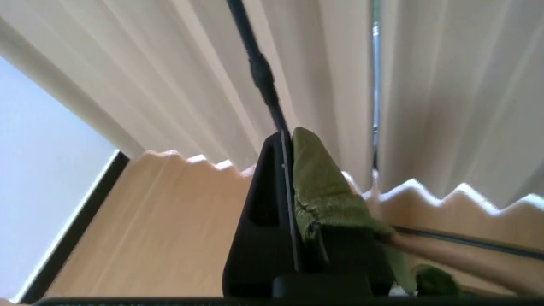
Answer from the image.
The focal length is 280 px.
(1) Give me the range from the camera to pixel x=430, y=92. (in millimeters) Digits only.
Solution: 676
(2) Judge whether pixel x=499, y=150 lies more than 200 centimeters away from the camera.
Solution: no
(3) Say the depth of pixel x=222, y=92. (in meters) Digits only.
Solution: 0.950
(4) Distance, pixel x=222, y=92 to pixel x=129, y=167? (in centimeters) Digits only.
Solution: 98.1
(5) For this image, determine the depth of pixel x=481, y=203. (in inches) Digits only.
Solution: 38.2
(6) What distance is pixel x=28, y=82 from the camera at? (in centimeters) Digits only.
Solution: 114.0
